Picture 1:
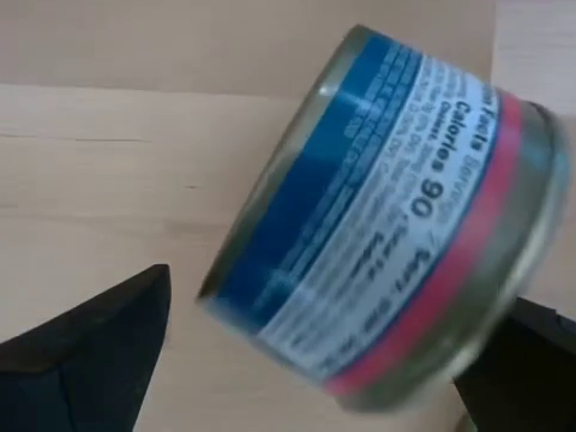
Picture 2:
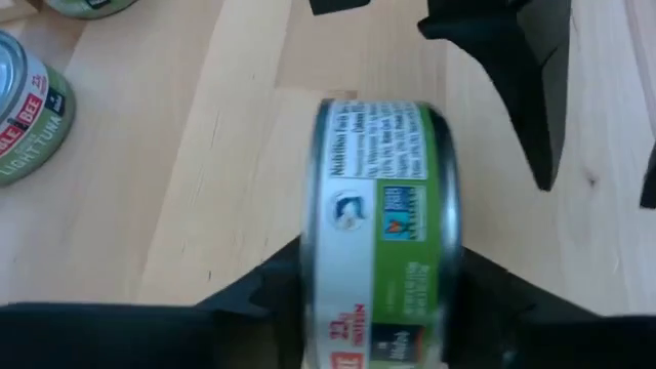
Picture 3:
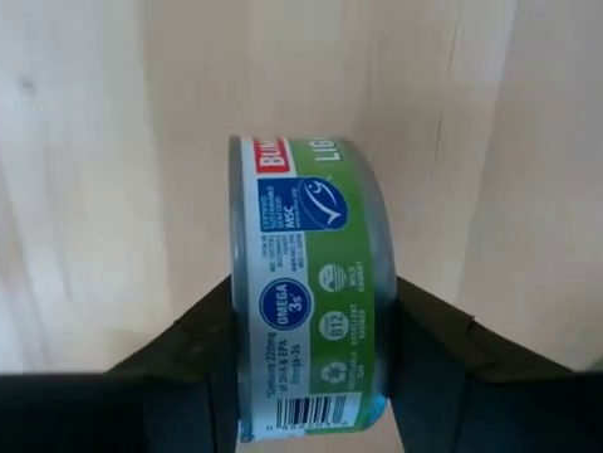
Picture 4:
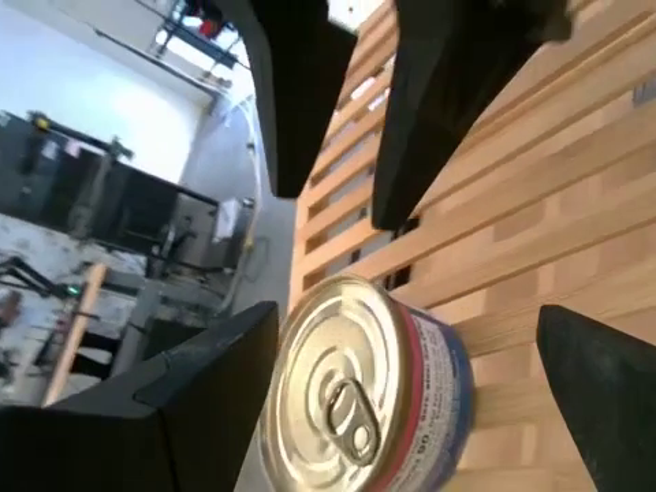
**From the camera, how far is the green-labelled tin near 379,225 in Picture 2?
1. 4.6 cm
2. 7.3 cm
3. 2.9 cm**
2. 7.3 cm

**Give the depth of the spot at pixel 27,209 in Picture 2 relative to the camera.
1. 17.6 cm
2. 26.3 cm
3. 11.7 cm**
1. 17.6 cm

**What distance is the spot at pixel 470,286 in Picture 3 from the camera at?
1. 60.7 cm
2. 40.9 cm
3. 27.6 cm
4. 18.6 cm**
4. 18.6 cm

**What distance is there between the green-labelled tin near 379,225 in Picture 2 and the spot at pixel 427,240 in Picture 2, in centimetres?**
1.1 cm

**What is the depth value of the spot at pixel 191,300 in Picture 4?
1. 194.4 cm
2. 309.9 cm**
2. 309.9 cm

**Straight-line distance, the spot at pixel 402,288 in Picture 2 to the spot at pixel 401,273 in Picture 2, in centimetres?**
0.3 cm

